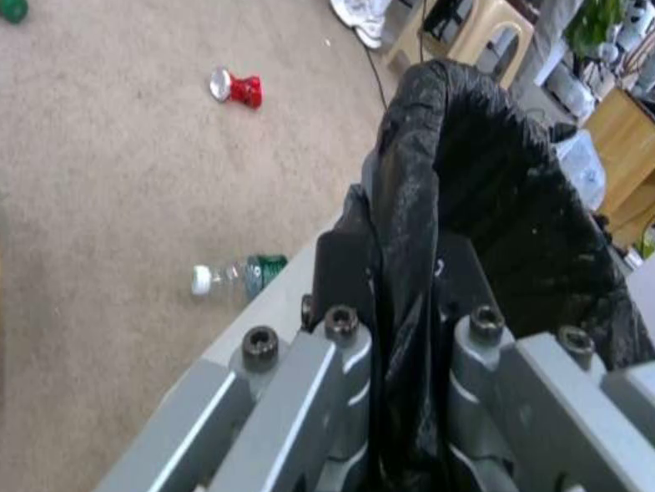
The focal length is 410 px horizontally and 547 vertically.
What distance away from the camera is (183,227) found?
673 millimetres

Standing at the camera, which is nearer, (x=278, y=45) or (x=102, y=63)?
(x=102, y=63)

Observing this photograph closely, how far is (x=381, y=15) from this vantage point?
1.607 m

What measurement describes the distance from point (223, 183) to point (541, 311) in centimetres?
64.4

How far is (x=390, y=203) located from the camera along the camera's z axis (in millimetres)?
114

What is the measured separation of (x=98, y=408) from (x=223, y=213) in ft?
1.061

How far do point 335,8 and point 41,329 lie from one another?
4.659 ft

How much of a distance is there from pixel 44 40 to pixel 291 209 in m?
0.488

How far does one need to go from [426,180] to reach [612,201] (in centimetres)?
225.0

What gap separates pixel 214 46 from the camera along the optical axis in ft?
3.314

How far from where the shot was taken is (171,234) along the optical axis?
0.654 m

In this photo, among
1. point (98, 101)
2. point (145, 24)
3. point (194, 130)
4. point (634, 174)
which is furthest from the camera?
point (634, 174)

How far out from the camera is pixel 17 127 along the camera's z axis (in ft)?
1.994

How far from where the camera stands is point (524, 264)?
0.734 ft

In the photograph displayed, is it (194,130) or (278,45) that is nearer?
(194,130)

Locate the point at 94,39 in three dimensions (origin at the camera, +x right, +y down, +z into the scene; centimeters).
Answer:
(-44.7, -29.8, 79.1)

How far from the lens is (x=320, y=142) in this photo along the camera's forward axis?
3.426ft

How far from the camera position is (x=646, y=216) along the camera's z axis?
76.20 inches

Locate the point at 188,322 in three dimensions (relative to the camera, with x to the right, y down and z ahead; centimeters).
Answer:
(-19.7, 8.1, 59.0)

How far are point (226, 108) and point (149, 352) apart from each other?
1.626 ft

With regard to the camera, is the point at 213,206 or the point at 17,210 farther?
the point at 213,206

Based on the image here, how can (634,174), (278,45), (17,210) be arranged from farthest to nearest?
(634,174)
(278,45)
(17,210)

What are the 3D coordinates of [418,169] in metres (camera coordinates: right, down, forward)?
(0.027, -0.017, 0.116)
